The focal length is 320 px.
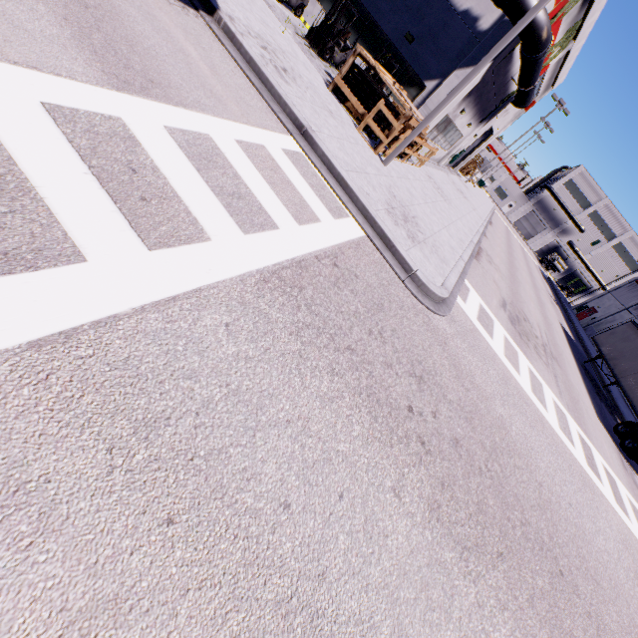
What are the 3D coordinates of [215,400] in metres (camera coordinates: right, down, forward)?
(-0.90, 0.71, 2.80)

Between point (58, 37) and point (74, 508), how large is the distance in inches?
205

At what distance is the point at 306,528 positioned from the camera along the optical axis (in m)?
2.74

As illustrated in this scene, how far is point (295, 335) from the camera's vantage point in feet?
12.9

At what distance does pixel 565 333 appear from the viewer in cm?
2636

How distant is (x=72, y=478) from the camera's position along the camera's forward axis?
1.92 metres

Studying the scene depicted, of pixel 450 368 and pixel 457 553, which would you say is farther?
pixel 450 368

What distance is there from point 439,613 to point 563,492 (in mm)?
6039

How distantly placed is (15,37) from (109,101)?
0.91 meters

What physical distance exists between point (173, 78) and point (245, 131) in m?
1.32

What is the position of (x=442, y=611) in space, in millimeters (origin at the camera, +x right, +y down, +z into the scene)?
(1256, 2984, 3254)

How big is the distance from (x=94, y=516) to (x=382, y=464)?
113 inches

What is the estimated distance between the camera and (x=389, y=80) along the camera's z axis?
11109mm

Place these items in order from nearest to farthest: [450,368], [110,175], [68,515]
[68,515] < [110,175] < [450,368]

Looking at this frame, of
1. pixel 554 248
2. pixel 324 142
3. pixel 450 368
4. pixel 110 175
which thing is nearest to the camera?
pixel 110 175

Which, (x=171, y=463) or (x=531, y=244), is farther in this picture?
(x=531, y=244)

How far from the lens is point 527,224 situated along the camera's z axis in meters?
70.5

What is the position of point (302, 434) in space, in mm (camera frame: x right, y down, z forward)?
(-167, 1167, 3232)

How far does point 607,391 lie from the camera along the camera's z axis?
23.9 metres

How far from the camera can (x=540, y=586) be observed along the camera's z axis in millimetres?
4684

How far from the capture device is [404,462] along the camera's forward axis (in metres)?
4.07

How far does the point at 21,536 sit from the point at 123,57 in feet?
18.9

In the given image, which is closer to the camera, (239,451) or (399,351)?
(239,451)
